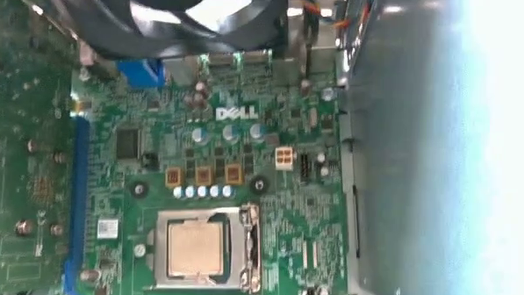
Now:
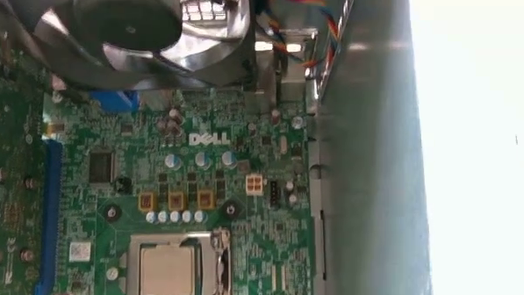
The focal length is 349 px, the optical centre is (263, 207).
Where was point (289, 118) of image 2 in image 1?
[319, 90]
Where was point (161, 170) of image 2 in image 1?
[187, 146]
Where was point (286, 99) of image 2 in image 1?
[316, 70]
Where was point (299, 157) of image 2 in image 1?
[330, 130]
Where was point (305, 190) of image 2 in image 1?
[337, 163]
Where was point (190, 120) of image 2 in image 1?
[216, 95]
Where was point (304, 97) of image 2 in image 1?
[334, 67]
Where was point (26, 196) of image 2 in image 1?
[56, 170]
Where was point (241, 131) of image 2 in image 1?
[270, 104]
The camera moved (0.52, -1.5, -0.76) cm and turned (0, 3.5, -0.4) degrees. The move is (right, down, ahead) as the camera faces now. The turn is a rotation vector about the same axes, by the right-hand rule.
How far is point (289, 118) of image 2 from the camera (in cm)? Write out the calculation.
In image 1: (319, 90)
Lens distortion: small
Without the rotation = (319, 90) rotated by (0, -3.5, 0.4) degrees = (298, 91)
Disparity in y = 91 - 118 = -27 px
Pixels from centre = 91 - 207 = -116 px
Depth = (focal length * move down - pixels from centre * move ahead) / disparity = (349 * (-1.5) - (-116) * (-0.76)) / (-27) = (-523.5 - 88.16) / (-27) = -611.66 / (-27) = 22.7 cm
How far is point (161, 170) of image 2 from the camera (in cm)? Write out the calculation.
In image 1: (187, 146)
Lens distortion: small
Without the rotation = (187, 146) rotated by (0, -3.5, 0.4) degrees = (165, 144)
Disparity in y = 144 - 170 = -26 px
Pixels from centre = 144 - 207 = -63 px
Depth = (focal length * move down - pixels from centre * move ahead) / disparity = (349 * (-1.5) - (-63) * (-0.76)) / (-26) = (-523.5 - 47.88) / (-26) = -571.38 / (-26) = 22.0 cm
